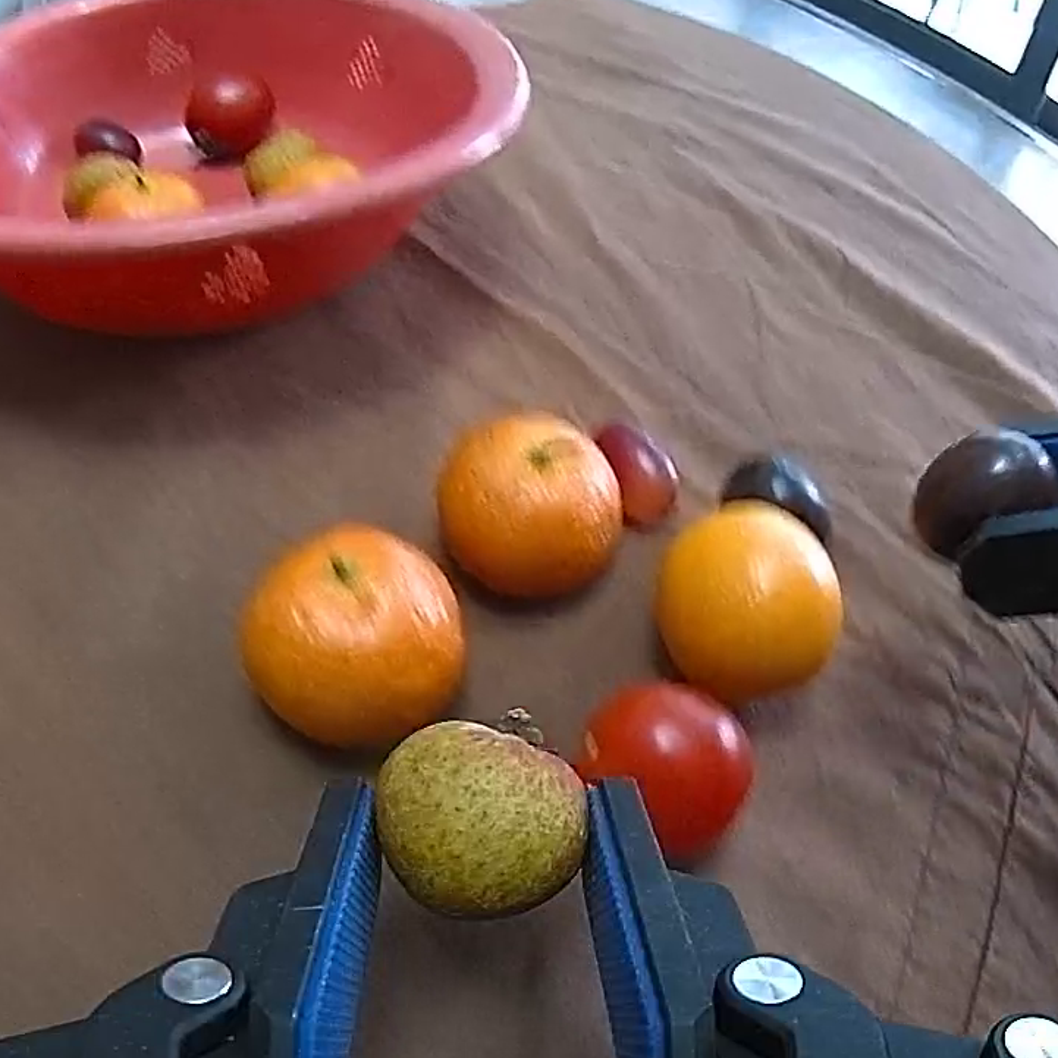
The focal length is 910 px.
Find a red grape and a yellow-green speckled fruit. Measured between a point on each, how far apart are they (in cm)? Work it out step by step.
Red grape: at (637, 470), depth ≈ 20.4 cm
Yellow-green speckled fruit: at (482, 835), depth ≈ 10.7 cm
Offset in the image plane ≈ 6.7 cm
Depth offset = 20.4 − 10.7 = 9.7 cm
Straight-line distance = √(offset in the image plane² + depth offset²) = √(6.7² + 9.7²) = 11.8 cm
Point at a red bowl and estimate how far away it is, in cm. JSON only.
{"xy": [358, 77], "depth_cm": 28.5}
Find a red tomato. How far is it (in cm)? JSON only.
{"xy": [668, 760], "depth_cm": 15.0}
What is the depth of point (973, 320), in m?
0.29
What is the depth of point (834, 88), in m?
0.41
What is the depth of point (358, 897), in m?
0.10
